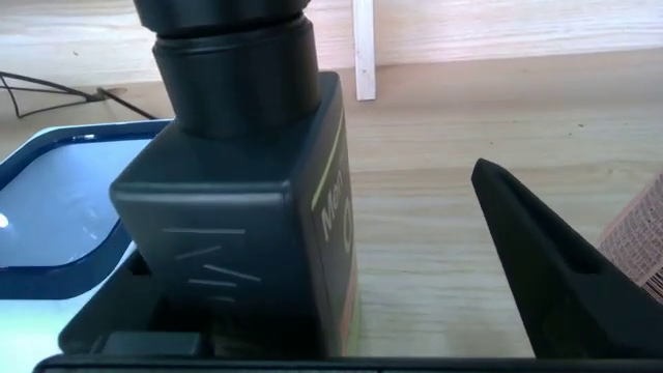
Between the surface at (468, 132) and the surface at (120, 46), the nearer to the camera turns out to be the surface at (468, 132).
Of the surface at (447, 240) and the surface at (491, 79), the one farther from the camera is the surface at (491, 79).
Along the camera's viewing axis, the surface at (74, 34) is 43.3 centimeters out.
The surface at (41, 320) is at a depth of 9.0 centimeters.
The camera depth at the surface at (109, 267) is 9.9 centimeters.
The real-world distance between the surface at (74, 34) and the surface at (468, 132) is approximately 49.4 centimeters.
